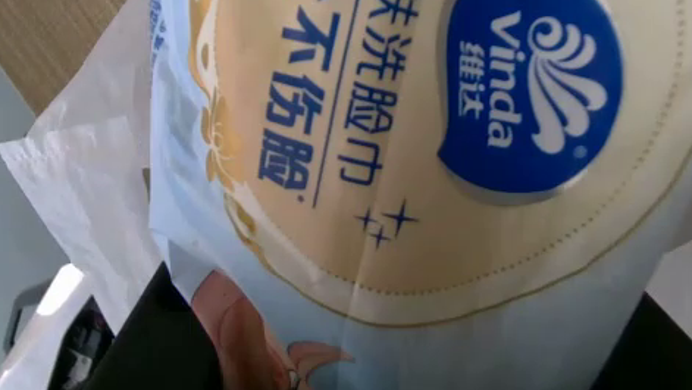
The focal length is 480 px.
### Work out how far the spot at pixel (99, 84) is from the camera's viewpoint. Answer in centimetres.
14.9

### Please determine whether the spot at pixel (13, 243) is closer to the camera than the spot at pixel (19, 159).
No

### The spot at pixel (53, 83) — depth? Answer in centimetres.
22.7

### What is the Euclidean distance between the spot at pixel (65, 180) and the spot at pixel (13, 243)? Answer in centimetres.
123.4

